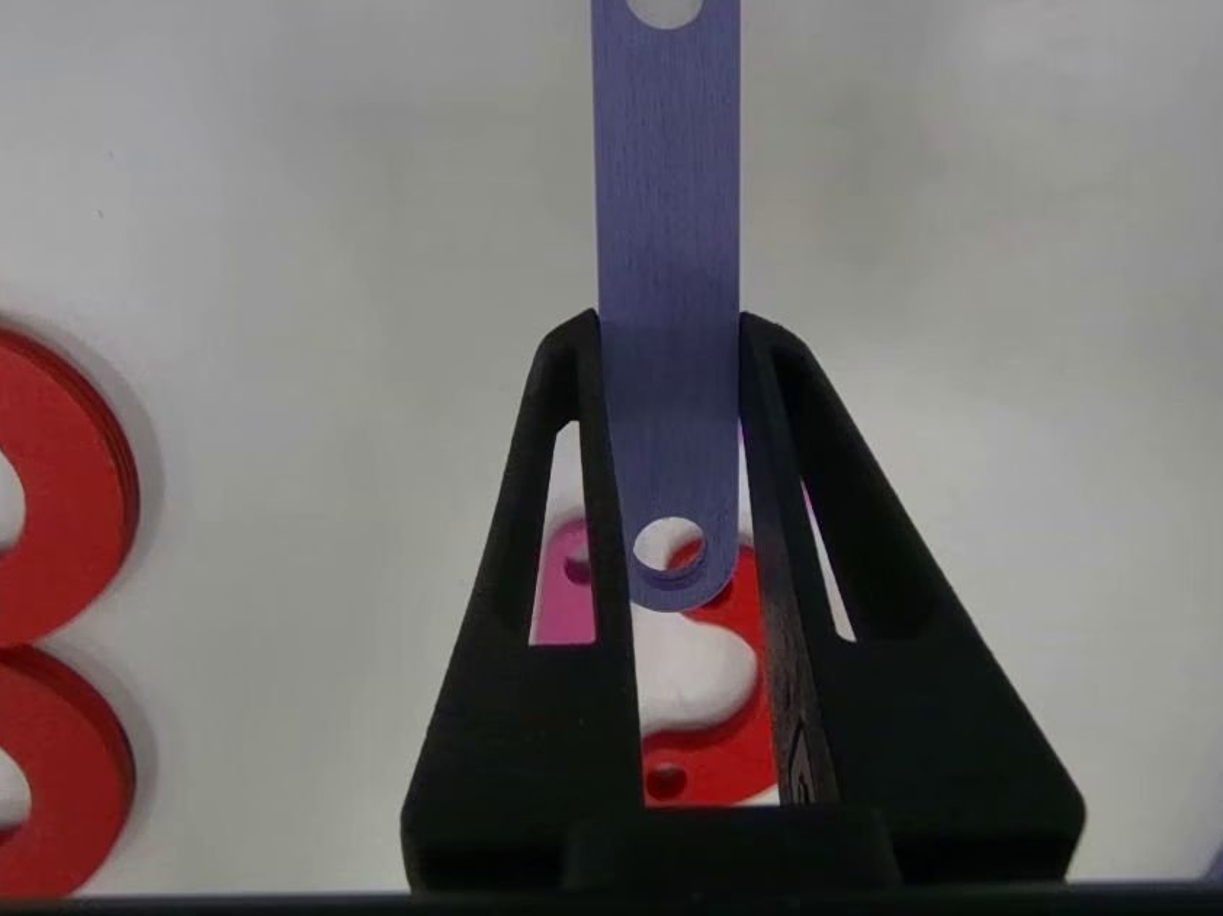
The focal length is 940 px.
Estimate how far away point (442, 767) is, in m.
0.07
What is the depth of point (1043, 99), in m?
0.19
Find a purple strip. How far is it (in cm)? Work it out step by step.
Location: (663, 68)
Edges: (599, 260), (738, 260)
Apparent span = 738 - 599 = 139 px
Real span: about 1.8 cm
Distance = focal length * real span / apparent span = 940 * 1.8 / 139 = 12.2 cm
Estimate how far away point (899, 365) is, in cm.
20.4
